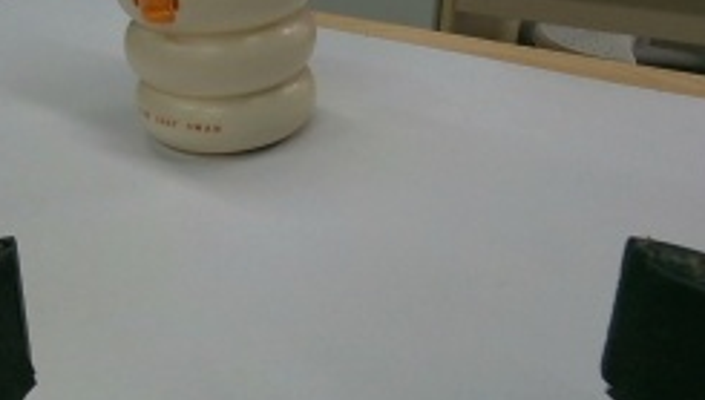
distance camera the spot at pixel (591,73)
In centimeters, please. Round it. About 48 cm
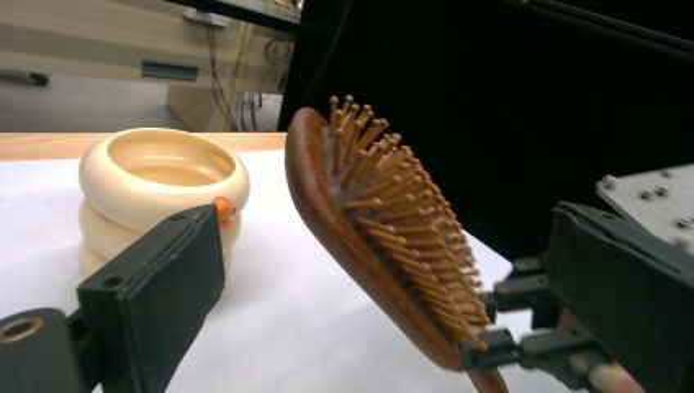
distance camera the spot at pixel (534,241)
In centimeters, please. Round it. About 119 cm
